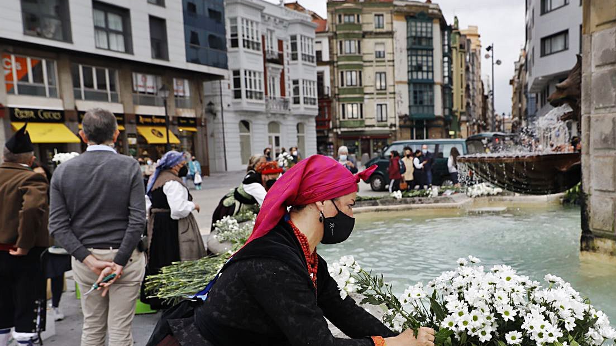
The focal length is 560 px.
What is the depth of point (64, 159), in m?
7.238
